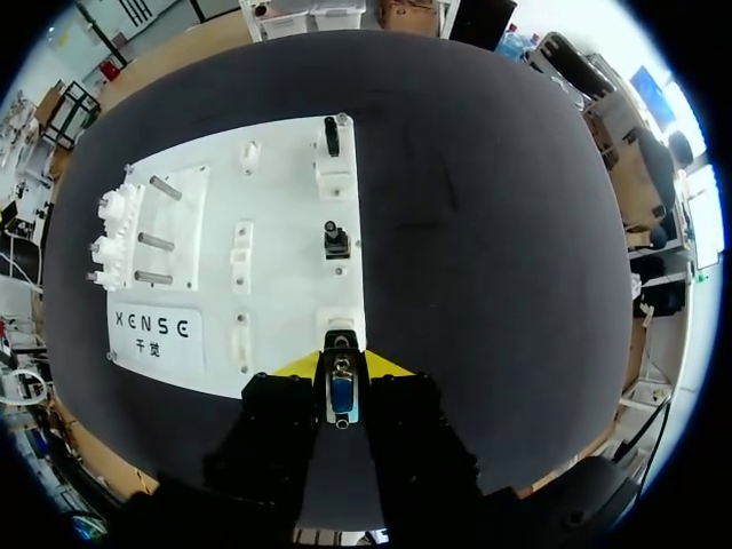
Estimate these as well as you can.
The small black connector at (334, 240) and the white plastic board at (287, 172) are 85 mm apart.
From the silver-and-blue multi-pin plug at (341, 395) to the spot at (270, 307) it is 104 mm.
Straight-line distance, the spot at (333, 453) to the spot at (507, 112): 424 mm.
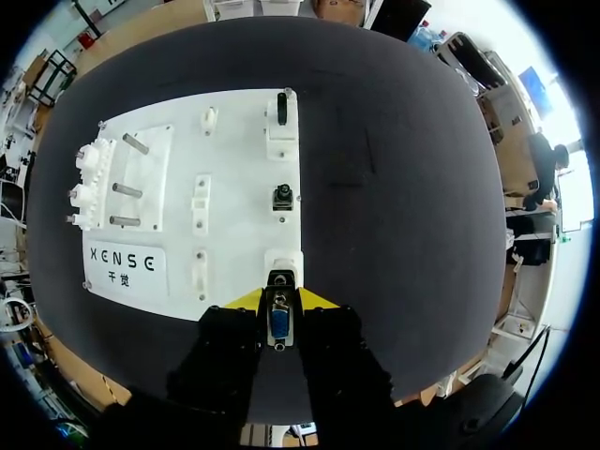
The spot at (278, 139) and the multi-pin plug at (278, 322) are 145 mm apart.
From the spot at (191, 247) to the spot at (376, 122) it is 251 mm.
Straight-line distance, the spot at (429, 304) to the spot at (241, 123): 320 mm.
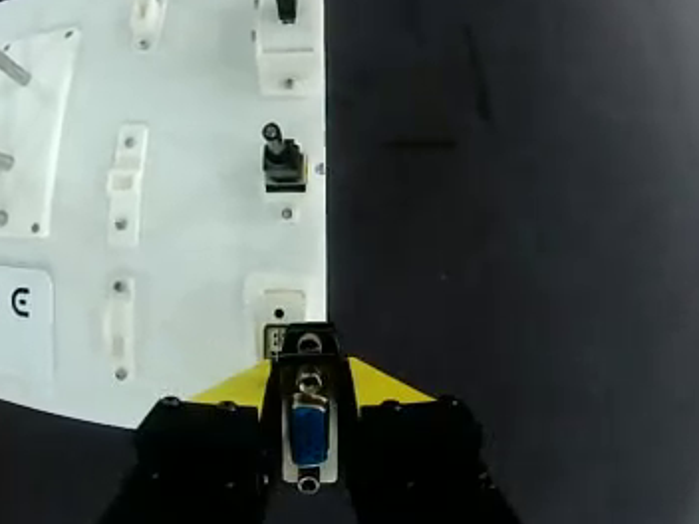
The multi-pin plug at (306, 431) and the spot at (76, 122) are 188 mm apart.
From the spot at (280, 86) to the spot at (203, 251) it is 84 mm.
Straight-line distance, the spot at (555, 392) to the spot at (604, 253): 82 mm.
